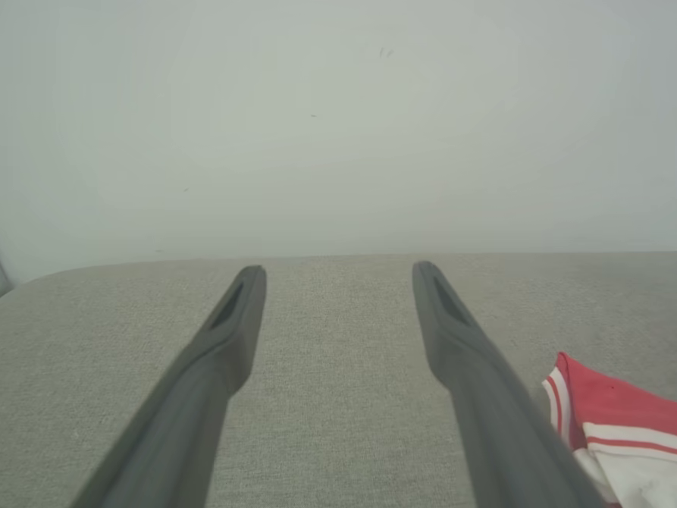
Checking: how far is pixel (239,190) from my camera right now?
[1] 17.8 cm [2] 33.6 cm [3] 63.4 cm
3
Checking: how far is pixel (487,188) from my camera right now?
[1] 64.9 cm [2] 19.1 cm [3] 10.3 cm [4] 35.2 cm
1
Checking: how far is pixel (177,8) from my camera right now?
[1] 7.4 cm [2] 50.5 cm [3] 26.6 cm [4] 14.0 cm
2
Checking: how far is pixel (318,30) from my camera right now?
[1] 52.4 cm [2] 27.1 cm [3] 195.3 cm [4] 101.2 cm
1
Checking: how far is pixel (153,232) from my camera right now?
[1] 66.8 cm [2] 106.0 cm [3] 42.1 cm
1
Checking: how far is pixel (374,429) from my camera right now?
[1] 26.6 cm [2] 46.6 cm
1
